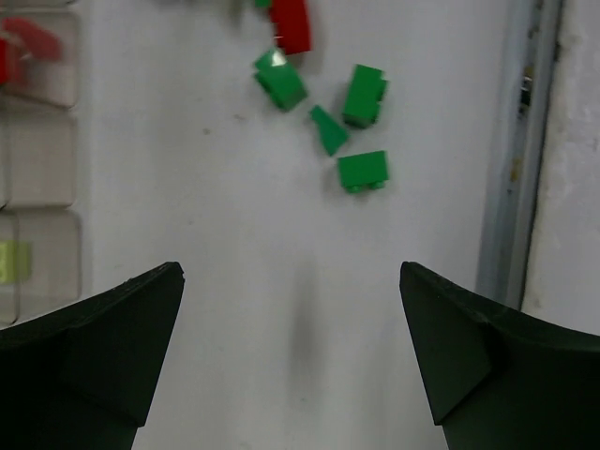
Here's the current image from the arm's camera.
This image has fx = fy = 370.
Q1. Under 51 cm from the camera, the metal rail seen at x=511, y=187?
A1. Yes

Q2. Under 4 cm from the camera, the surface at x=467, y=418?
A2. No

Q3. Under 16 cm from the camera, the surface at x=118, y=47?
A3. No

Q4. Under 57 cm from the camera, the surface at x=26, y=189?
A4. Yes

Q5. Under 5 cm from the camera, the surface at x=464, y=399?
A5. No

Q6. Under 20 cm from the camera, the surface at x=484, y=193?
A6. No

